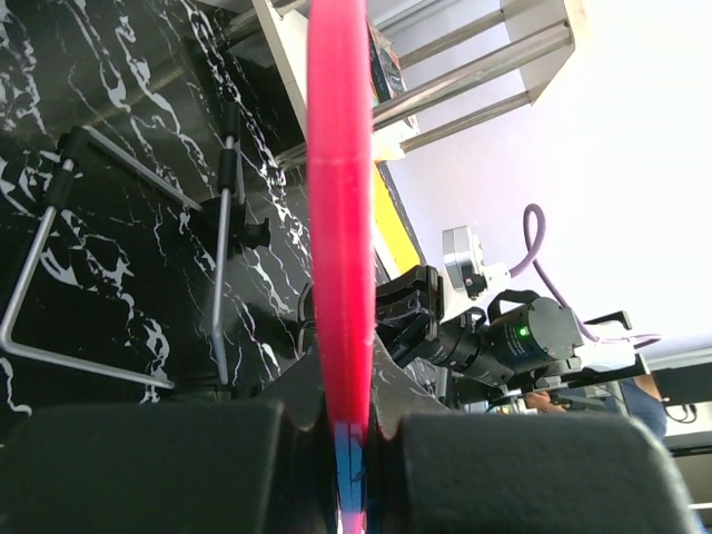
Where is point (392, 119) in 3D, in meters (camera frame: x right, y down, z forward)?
(0.038, -0.166, 0.475)

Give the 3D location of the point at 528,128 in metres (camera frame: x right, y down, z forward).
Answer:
(0.396, -0.330, 0.997)

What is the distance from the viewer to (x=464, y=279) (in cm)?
34.7

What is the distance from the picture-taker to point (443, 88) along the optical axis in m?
0.451

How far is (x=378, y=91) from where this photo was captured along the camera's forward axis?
749 mm

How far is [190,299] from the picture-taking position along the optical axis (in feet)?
1.067

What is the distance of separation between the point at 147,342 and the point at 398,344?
21.4 cm

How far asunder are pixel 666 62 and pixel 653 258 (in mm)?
440

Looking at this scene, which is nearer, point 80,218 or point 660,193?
point 80,218

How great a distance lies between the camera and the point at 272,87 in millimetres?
577

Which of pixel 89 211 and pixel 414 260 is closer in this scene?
pixel 89 211

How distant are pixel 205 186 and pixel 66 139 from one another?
0.406 feet

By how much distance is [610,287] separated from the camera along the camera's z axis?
1.101m

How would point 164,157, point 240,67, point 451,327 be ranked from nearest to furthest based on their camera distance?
point 164,157 → point 451,327 → point 240,67

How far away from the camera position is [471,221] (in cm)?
111.4

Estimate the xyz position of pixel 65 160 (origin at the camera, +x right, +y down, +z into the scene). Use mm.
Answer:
(-175, -66, 257)

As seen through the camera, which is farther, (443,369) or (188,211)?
(443,369)

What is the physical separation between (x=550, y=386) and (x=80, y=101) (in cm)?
48.8

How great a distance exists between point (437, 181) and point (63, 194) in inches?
37.00

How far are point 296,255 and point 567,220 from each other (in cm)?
81.8

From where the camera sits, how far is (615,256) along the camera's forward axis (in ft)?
3.501

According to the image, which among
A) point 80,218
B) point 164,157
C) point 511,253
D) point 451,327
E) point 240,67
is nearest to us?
point 80,218

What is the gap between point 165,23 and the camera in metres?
0.399
